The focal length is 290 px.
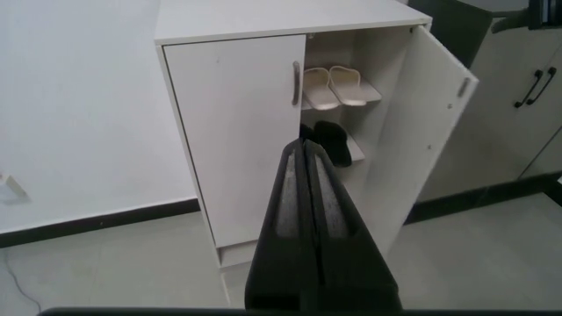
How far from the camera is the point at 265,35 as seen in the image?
0.48 metres

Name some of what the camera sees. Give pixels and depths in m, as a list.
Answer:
- half-open cabinet door (429, 132): 0.591 m

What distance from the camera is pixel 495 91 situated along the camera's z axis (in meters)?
0.74

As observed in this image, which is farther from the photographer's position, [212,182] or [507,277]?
[507,277]

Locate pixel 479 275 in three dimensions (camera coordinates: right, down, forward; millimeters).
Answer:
(721, 410, 1023)

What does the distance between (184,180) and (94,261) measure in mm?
408

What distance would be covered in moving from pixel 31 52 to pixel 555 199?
6.803ft

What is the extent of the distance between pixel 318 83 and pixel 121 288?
0.88m

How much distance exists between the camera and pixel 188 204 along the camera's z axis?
43.24 inches

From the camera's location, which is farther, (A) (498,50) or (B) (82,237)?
(B) (82,237)

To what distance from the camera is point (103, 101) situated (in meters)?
0.76

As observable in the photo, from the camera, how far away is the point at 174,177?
100.4 cm

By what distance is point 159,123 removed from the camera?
843mm

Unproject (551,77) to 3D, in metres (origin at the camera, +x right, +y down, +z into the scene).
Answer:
(0.746, -0.228, 0.780)

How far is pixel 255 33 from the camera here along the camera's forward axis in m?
0.47

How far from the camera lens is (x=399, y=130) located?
0.69m

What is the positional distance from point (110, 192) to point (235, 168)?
22.78 inches

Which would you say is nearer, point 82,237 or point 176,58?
point 176,58
